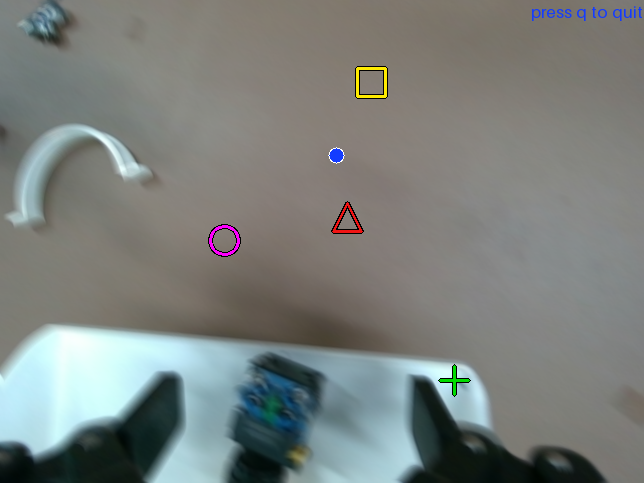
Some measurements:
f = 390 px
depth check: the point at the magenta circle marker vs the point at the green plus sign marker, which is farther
The point at the magenta circle marker.

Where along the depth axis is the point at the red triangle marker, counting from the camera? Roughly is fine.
42 cm.

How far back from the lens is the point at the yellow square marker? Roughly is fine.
42 cm.

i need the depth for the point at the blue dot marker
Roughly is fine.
43 cm.

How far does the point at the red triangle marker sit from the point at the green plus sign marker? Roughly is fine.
25 cm.

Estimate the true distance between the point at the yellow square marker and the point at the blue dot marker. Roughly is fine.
9 cm.

